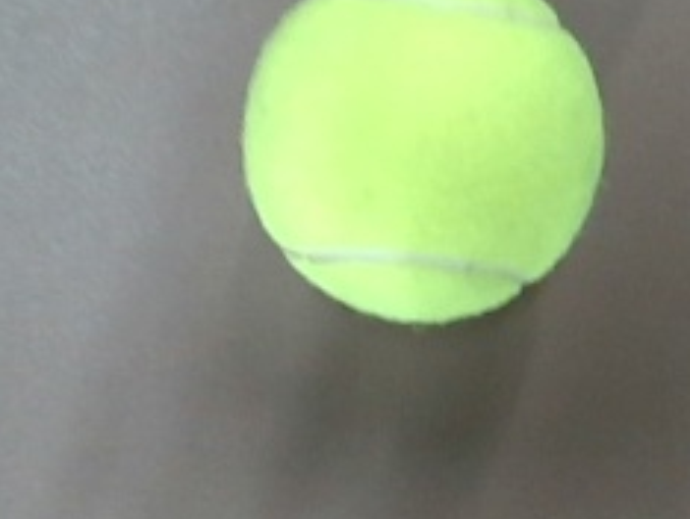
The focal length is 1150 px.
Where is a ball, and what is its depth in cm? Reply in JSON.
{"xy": [420, 137], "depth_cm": 18.2}
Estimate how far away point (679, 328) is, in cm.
23.9
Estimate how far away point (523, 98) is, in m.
0.185
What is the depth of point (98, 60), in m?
0.221
